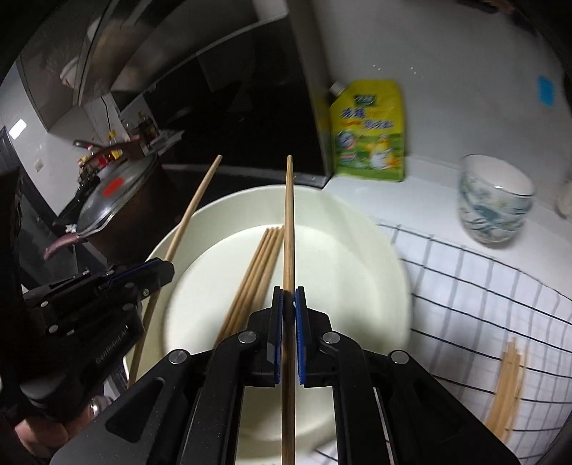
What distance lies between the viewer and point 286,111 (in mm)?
307

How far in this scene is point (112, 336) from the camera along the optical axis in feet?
0.23

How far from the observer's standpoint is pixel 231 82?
1.002 feet

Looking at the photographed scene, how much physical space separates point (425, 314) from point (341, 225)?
0.14 metres

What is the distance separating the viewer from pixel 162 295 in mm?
259

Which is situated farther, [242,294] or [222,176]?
[222,176]

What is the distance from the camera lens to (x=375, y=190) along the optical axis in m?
0.34

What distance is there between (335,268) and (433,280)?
12.2 centimetres

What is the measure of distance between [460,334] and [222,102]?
524 millimetres

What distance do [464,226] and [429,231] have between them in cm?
6.0

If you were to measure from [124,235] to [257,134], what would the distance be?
0.959 ft

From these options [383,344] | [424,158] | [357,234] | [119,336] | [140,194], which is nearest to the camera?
[119,336]

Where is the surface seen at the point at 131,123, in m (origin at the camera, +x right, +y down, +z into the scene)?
(-0.859, -0.664, 0.853)

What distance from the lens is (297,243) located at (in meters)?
0.27

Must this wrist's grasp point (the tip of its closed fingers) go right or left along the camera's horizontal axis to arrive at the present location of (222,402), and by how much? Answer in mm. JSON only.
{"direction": "left", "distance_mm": 19}

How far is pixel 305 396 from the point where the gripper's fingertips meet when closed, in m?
0.10

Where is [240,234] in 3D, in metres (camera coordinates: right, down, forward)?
(-0.067, -0.014, 0.309)

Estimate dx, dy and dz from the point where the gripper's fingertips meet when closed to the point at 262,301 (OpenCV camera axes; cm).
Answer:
(-2.7, 2.6, 10.4)

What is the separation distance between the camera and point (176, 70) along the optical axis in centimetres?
32.4

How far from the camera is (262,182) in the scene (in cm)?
43.5

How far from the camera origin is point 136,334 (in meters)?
0.09

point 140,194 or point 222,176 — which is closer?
point 140,194

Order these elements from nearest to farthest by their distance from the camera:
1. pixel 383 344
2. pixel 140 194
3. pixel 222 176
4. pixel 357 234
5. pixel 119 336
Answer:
1. pixel 119 336
2. pixel 383 344
3. pixel 357 234
4. pixel 140 194
5. pixel 222 176

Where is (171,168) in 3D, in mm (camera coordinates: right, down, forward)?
(-406, -267, 667)

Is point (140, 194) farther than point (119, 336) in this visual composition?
Yes

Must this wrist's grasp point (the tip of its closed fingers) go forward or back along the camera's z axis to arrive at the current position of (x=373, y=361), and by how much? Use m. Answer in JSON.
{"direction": "back", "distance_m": 0.060}

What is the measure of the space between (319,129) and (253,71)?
5.85 inches
